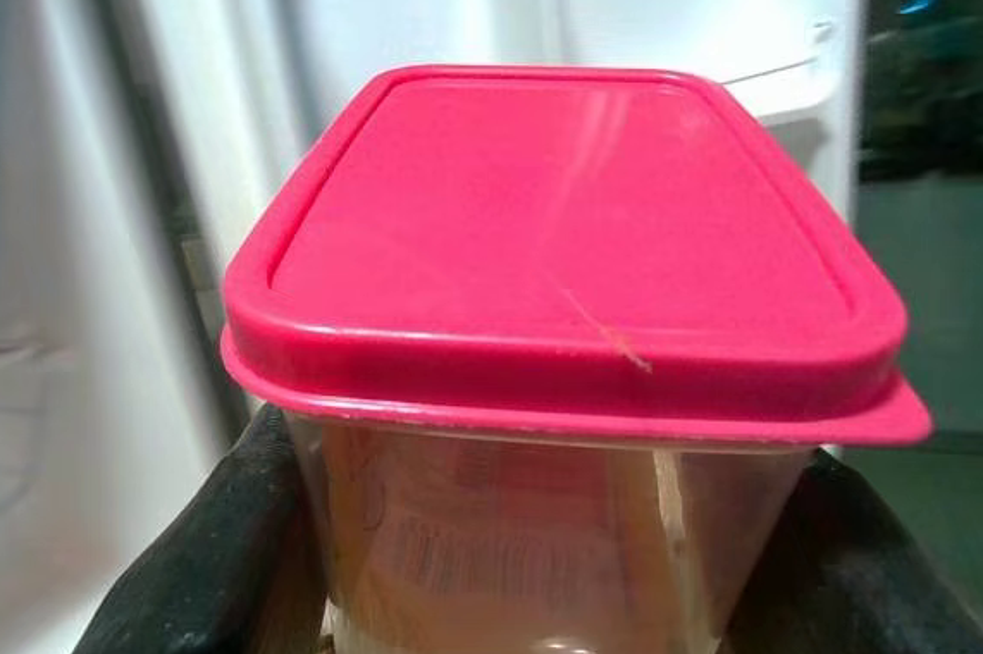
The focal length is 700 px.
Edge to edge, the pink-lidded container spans 7 centimetres.
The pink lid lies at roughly 7 centimetres from the camera.
